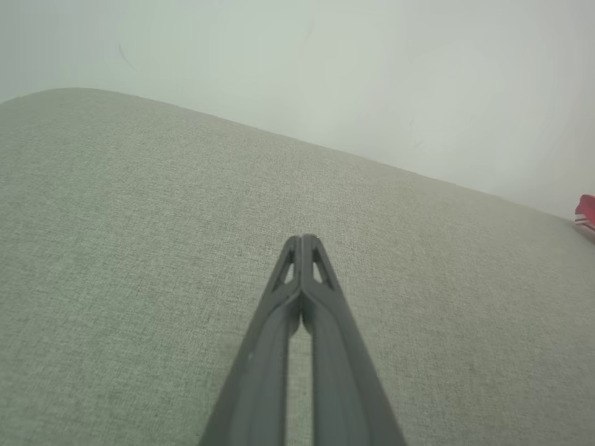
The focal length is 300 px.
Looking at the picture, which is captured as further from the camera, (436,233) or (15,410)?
(436,233)

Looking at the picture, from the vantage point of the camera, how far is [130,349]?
0.157 meters

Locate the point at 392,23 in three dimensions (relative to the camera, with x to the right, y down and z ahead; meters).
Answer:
(0.164, -0.344, 0.522)

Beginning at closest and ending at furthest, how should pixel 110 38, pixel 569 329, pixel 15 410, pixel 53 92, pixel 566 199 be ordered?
pixel 15 410 < pixel 569 329 < pixel 53 92 < pixel 110 38 < pixel 566 199

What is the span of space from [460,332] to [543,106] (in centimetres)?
60.5

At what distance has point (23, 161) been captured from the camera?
0.815 feet

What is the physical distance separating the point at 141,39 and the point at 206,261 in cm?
53.6

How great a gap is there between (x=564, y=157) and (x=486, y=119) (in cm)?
21.3

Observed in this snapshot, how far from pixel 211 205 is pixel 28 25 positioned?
0.606m

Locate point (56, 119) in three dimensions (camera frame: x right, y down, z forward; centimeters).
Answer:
(-26.1, -11.2, 32.2)

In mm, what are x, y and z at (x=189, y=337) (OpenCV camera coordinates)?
(-61, 66, 168)

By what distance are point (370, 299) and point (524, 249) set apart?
0.246 m

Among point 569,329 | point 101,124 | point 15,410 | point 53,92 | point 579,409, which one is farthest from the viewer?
point 53,92

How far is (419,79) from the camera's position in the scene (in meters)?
0.568

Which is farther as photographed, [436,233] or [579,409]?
[436,233]

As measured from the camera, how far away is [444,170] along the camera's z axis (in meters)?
0.663

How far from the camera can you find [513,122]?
0.601m

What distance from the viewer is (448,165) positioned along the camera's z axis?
2.155 feet

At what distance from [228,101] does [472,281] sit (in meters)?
0.532

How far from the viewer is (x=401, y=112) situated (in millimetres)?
602

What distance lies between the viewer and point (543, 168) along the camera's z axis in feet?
2.132

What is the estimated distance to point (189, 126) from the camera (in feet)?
1.258

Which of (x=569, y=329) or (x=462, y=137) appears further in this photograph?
(x=462, y=137)
